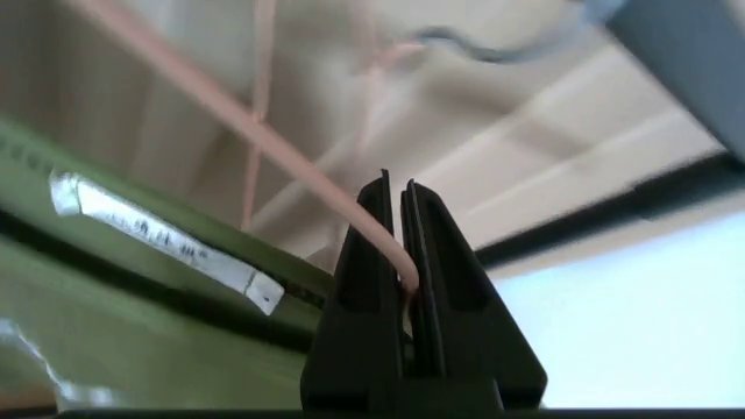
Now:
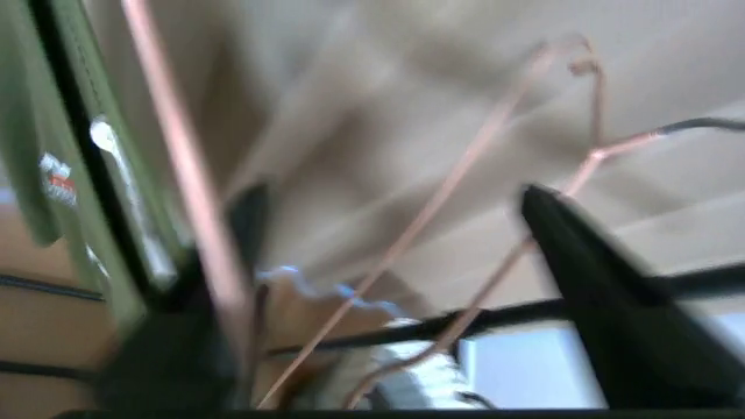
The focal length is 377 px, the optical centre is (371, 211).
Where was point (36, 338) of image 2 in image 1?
out of view
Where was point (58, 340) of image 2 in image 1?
out of view
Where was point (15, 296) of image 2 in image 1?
out of view
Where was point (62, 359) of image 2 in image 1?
out of view
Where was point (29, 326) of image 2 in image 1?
out of view
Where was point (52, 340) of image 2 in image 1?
out of view
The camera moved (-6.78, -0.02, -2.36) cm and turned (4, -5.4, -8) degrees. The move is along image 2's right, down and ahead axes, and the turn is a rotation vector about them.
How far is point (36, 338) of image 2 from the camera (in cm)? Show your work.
In image 1: out of view, so can't triangulate
Estimated depth ≈ 74.2 cm
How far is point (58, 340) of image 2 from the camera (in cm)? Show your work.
In image 1: out of view, so can't triangulate
Estimated depth ≈ 76.0 cm
